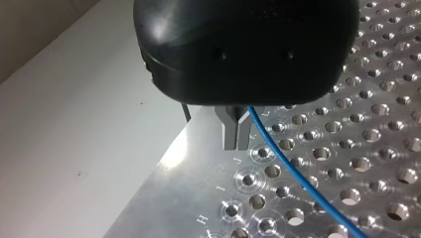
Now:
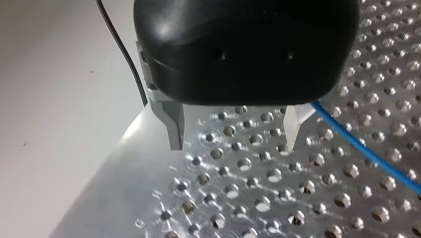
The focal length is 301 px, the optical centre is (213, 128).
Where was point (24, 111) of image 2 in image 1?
[80, 143]
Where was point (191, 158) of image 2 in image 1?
[241, 177]
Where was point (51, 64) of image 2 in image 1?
[105, 99]
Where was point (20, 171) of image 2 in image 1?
[74, 200]
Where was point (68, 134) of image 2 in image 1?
[118, 164]
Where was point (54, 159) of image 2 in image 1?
[105, 188]
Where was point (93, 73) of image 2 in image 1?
[143, 105]
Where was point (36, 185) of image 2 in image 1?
[88, 215]
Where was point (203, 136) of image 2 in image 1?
[254, 151]
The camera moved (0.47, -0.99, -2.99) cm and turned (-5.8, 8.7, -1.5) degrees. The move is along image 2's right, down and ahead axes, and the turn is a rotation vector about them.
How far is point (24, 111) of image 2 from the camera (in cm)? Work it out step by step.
In image 1: (80, 143)
Lens distortion: small
With the camera's turn undone = (80, 143) rotated by (5.8, -8.7, 1.5) degrees = (21, 108)
Disparity in x = 21 - 24 = -3 px, too small to triangulate
Depth by eye ≈ 126.0 cm
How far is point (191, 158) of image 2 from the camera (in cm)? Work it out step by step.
In image 1: (241, 177)
Lens distortion: small
With the camera's turn undone = (241, 177) rotated by (5.8, -8.7, 1.5) degrees = (194, 146)
Disparity in y = 146 - 158 = -12 px
Pixels from centre = 146 - 128 = 18 px
Depth = (focal length * move down - pixels from centre * move ahead) / disparity = (301 * (-0.99) - 18 * (-2.99)) / (-12) = (-297.99 - (-53.82)) / (-12) = -244.17 / (-12) = 20.3 cm
